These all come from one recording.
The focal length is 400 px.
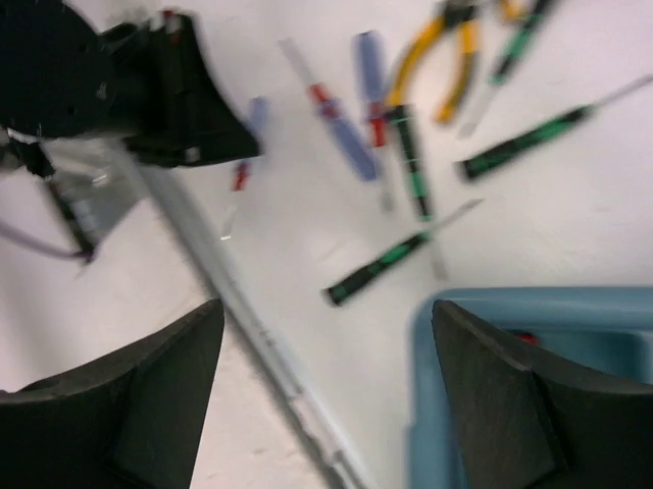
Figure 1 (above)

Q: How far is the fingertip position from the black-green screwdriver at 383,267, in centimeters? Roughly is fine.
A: 19
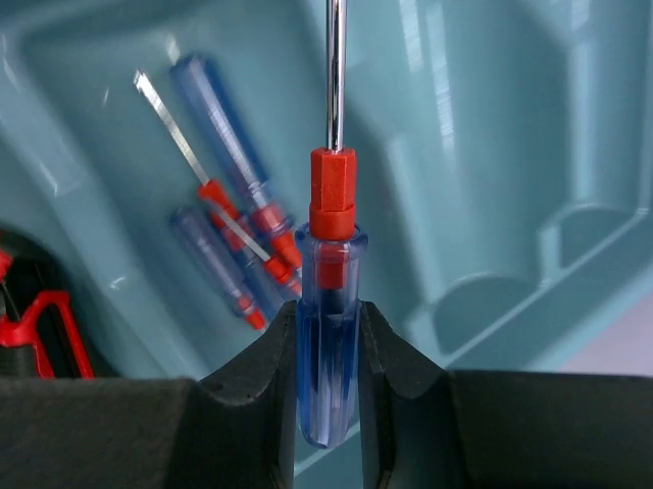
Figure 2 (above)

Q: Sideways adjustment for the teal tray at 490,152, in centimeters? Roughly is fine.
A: 11 right
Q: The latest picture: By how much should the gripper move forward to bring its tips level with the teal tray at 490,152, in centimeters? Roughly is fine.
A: 14
